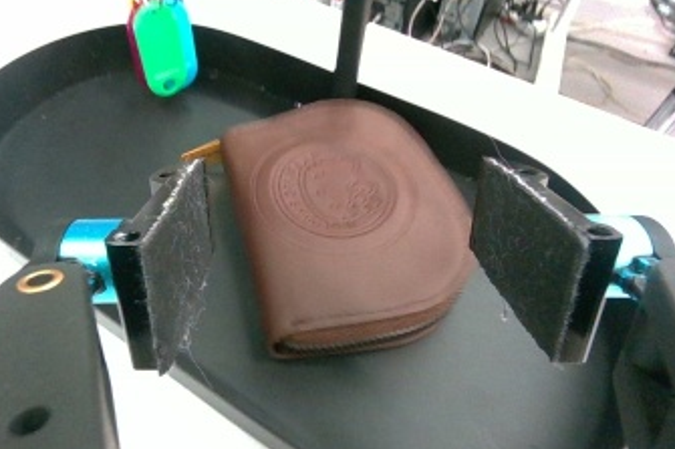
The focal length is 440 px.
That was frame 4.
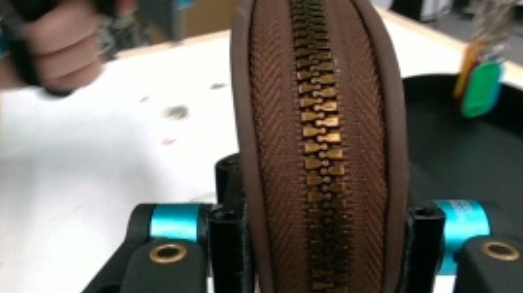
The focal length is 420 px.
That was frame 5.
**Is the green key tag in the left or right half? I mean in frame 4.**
left

